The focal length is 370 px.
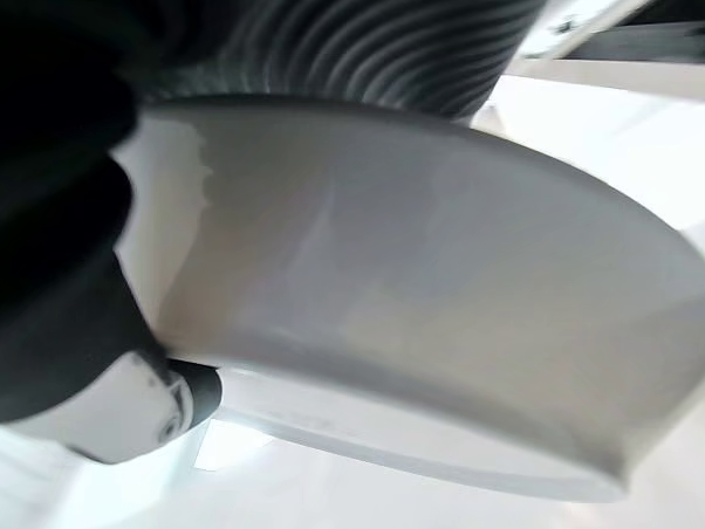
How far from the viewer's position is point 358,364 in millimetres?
73

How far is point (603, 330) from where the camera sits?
3.01 inches

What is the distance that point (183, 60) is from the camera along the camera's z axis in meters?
0.07

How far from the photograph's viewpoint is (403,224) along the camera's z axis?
0.07 m

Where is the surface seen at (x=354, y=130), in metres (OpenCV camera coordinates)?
(0.000, -0.024, 0.067)

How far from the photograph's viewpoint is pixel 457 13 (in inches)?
2.88

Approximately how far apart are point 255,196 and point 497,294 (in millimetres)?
49

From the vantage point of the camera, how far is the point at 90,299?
57 mm

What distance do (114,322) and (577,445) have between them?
0.322 ft

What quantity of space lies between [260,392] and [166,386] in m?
0.10

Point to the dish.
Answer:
(440, 318)

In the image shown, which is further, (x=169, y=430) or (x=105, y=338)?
(x=169, y=430)

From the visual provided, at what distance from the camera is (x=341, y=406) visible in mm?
185

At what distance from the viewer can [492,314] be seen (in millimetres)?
71

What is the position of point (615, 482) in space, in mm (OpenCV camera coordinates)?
(62, 52, 90)

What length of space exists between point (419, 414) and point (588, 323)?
38 millimetres
